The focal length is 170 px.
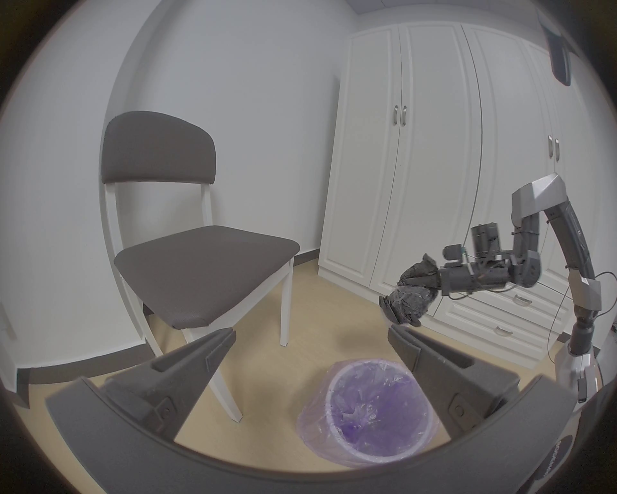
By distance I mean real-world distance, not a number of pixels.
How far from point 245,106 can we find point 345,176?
0.668 m

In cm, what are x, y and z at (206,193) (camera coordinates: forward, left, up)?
(55.1, 38.1, 20.5)

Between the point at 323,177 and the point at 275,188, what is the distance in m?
0.467

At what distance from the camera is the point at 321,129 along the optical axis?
41.84 inches

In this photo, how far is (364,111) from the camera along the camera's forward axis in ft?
2.410

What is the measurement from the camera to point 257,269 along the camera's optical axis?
0.302 meters

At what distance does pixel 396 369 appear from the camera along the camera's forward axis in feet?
1.010

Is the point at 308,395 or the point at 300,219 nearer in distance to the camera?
the point at 308,395

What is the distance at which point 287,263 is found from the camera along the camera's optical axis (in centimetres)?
47.6

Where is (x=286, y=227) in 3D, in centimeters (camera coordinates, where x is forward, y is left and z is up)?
(112.9, 14.6, 13.4)

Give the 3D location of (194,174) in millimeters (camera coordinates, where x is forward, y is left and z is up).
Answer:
(461, 376, 242)

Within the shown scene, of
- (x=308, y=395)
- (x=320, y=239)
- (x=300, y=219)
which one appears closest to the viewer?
(x=308, y=395)

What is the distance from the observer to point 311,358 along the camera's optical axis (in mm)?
571

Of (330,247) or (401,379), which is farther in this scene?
(330,247)

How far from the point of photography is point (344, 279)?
107.8 cm

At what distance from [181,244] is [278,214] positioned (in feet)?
2.378

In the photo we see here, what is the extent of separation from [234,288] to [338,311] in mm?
740

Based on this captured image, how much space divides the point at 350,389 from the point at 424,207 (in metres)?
0.776

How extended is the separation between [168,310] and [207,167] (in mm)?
526

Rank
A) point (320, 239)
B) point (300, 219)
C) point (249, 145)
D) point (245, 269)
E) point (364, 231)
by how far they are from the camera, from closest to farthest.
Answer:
1. point (245, 269)
2. point (249, 145)
3. point (364, 231)
4. point (300, 219)
5. point (320, 239)

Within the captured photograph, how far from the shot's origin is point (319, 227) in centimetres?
140.2

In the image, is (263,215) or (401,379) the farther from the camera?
(263,215)

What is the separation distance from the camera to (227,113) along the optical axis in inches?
23.75
